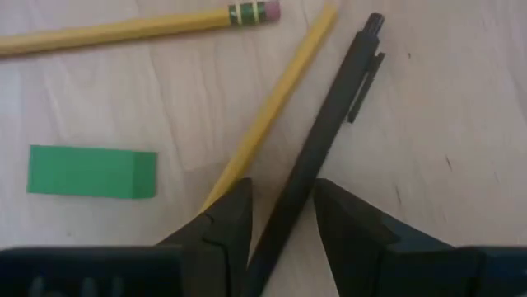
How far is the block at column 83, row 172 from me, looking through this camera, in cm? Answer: It's roughly 10.5 cm from the lens.
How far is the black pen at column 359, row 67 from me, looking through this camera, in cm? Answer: It's roughly 10.1 cm from the lens.
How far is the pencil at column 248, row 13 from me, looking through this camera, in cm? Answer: It's roughly 10.5 cm from the lens.
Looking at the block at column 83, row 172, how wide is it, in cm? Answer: 1.9 cm
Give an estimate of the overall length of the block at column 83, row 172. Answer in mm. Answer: That's around 50 mm.
